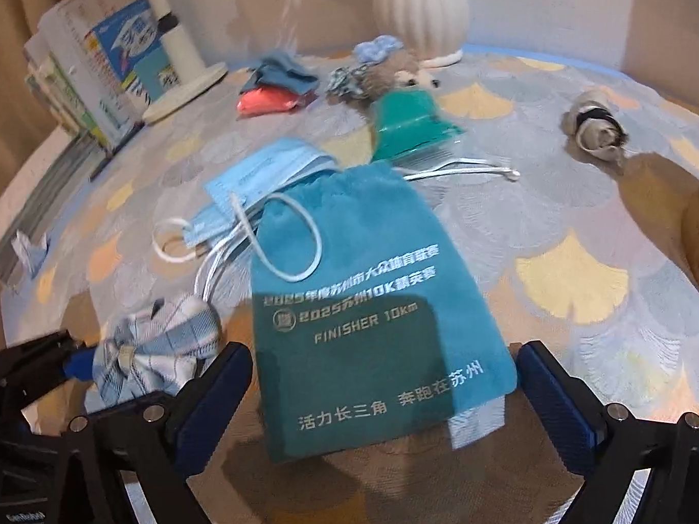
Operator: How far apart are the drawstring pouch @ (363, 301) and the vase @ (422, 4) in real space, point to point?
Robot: approx. 24.1 cm
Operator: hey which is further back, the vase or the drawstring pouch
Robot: the vase
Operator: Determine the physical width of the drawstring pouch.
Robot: approx. 9.4 cm
